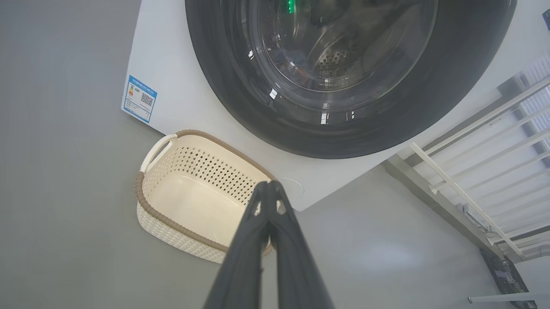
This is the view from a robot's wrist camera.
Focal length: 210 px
Now find how far the basket seen at (189, 201) is from the white railing seen at (472, 171). Use m. Round it. Answer: Around 1.72 m.
Tell me the distance from the camera to the basket seen at (189, 201). Use m. Round it. Answer: About 0.49 m.
Let me know the depth of the white railing seen at (472, 171). Use m. Round it. Answer: The white railing seen at (472, 171) sits about 1.33 m away.
Is the spot at pixel (325, 220) farther from the camera than the spot at pixel (478, 34), or is it the other way around? Answer: The more distant is the spot at pixel (325, 220).
How far do you reckon the spot at pixel (509, 149) is from the spot at pixel (94, 192) in m? Round it. Answer: The distance is about 1.92 m.
How far is the spot at pixel (325, 220) to the spot at pixel (237, 145) in m? Round it. Answer: They're about 0.43 m apart.
How far is the spot at pixel (181, 186) located from the spot at pixel (134, 104) in m? Round it. Answer: About 0.22 m, straight-line.
